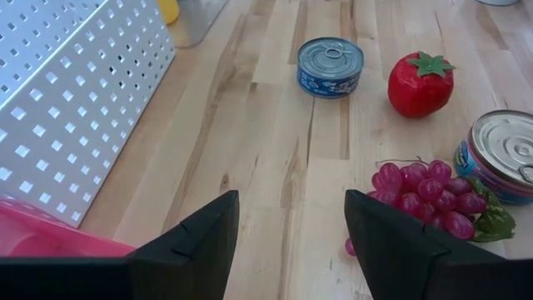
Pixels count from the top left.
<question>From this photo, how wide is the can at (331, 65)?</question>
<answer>7.8 cm.</answer>
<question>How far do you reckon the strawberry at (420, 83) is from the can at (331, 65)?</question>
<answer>10.2 cm.</answer>
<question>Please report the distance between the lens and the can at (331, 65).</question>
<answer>32.6 cm.</answer>
